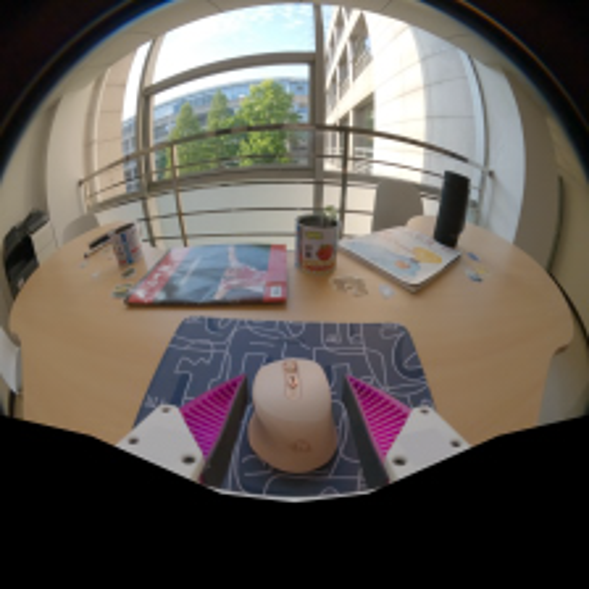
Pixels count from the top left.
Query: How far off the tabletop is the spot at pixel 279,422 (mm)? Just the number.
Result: 51
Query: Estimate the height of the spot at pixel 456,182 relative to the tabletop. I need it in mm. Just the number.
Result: 190
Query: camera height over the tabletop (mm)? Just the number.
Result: 205
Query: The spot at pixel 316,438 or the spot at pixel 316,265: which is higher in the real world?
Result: spot at pixel 316,438
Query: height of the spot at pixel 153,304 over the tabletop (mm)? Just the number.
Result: 0
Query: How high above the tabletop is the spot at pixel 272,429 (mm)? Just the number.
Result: 45
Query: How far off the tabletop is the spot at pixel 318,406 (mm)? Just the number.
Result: 55
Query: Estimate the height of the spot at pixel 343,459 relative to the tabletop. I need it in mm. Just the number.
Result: 0
